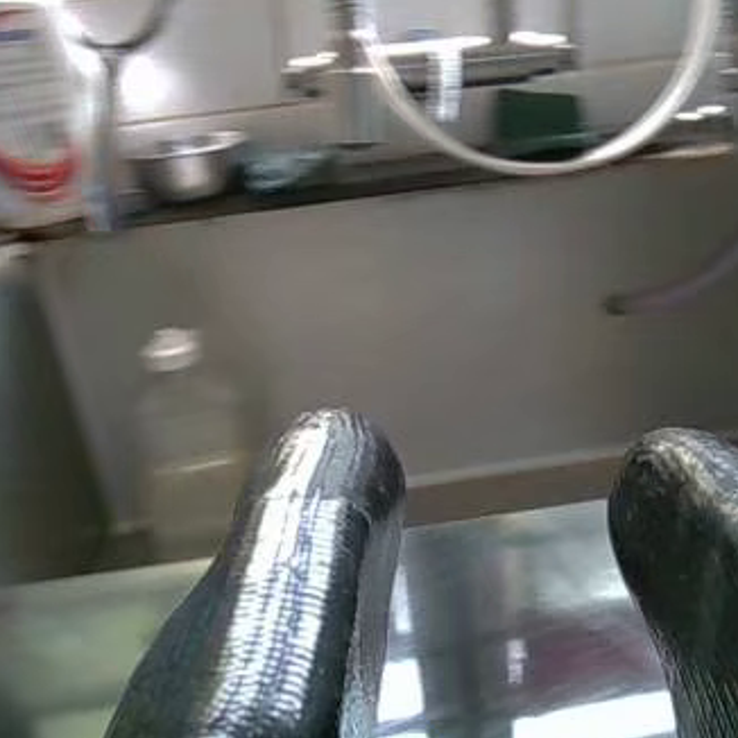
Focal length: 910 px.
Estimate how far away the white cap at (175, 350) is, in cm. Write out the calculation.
Physical span ≈ 3.5 cm
Edges: (143, 350), (200, 350)
Span in pixels = 200 - 143 = 57 px
Distance = focal length × physical span / span in pixels = 910 × 3.5 / 57 = 55.9 cm
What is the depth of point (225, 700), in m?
0.058
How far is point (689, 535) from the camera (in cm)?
8.2
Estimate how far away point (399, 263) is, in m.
0.621
